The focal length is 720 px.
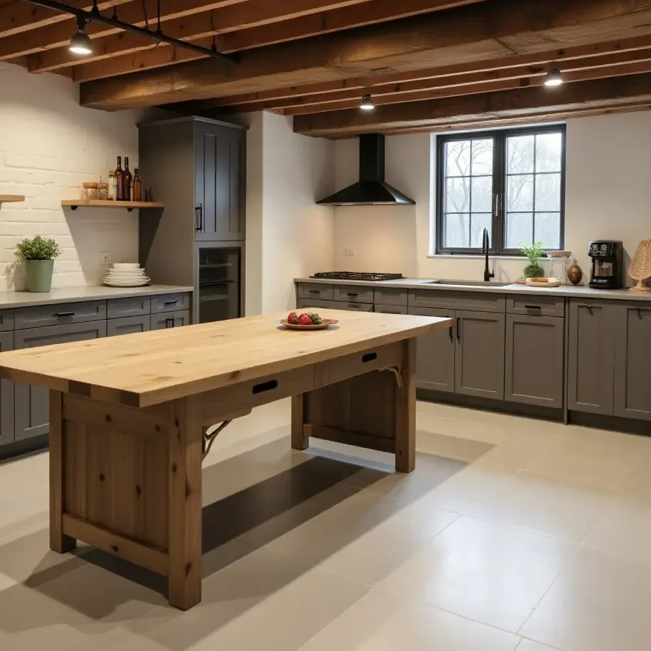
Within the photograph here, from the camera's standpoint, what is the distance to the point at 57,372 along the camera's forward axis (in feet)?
7.76

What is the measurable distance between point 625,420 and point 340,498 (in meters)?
2.39

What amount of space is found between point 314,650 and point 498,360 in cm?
339

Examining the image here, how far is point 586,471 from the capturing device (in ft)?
13.4

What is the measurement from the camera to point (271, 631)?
2.40 m

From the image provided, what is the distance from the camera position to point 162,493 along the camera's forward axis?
2.61 m

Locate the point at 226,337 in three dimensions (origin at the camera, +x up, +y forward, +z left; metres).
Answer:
(-0.05, 3.26, 0.45)

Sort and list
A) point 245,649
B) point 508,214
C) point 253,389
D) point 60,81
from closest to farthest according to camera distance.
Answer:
point 245,649 → point 253,389 → point 60,81 → point 508,214

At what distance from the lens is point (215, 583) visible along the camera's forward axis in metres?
2.73

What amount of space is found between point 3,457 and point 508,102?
162 inches

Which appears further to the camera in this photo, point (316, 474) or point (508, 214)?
point (508, 214)

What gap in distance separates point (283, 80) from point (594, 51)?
1738 mm

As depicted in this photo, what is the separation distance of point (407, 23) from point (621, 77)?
6.22ft

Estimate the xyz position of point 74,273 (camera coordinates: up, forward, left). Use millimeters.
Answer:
(375, 5191, 1822)

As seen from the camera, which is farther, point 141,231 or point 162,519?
point 141,231

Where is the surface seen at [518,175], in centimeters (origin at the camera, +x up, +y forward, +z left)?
(124, 594, -160)

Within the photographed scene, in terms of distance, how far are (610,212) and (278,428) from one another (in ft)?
9.65

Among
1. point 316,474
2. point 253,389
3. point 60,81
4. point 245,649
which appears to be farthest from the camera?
point 60,81

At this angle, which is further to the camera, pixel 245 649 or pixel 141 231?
pixel 141 231

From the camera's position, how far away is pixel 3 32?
3.75 metres

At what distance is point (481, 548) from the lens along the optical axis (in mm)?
3047

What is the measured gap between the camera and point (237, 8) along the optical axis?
3.54 metres

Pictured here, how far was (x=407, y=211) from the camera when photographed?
643 centimetres
